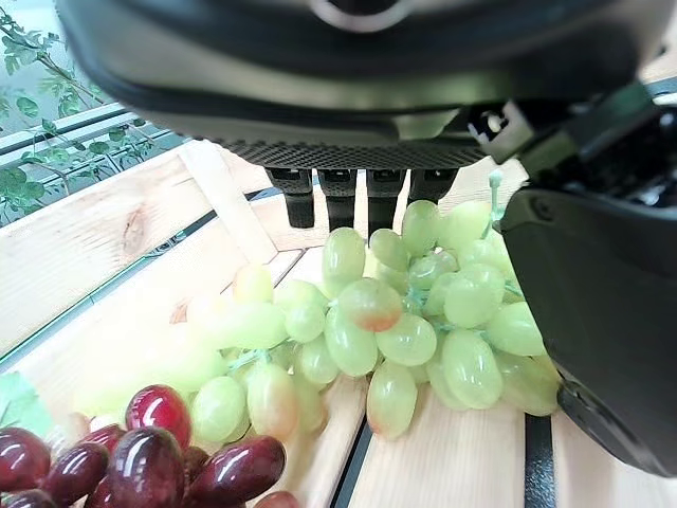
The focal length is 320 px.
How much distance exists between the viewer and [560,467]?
99mm

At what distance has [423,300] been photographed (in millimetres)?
138

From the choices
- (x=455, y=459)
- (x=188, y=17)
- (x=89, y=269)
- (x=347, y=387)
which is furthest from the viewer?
(x=89, y=269)

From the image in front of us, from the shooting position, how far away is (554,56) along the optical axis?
45 mm

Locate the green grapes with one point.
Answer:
(413,316)

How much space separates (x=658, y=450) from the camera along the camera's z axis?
7.2 centimetres

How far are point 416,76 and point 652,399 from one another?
0.262 ft

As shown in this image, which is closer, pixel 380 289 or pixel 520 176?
pixel 380 289

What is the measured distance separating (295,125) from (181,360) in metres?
0.123

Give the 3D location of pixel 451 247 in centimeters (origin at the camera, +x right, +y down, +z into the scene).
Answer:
(4.3, -0.8, 14.4)

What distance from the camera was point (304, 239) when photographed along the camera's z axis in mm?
337

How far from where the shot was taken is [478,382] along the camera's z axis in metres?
0.113

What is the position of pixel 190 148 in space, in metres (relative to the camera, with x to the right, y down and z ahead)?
(-0.157, -0.110, 0.306)

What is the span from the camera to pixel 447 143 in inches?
2.79

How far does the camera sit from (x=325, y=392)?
6.22 inches

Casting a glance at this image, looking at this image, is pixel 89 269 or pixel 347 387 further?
pixel 89 269

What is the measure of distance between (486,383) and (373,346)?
0.042m

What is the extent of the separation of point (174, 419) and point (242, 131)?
0.104 metres
